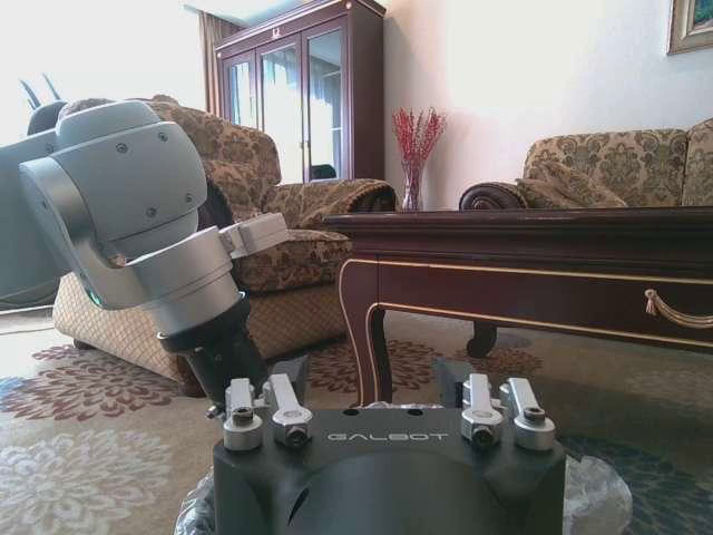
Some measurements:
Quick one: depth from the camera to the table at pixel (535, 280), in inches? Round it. 29 in.
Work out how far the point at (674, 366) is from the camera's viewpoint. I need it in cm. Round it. 143 cm.
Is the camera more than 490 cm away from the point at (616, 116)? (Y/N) N.
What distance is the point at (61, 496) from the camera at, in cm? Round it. 77 cm.
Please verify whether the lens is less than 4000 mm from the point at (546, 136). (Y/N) Y.
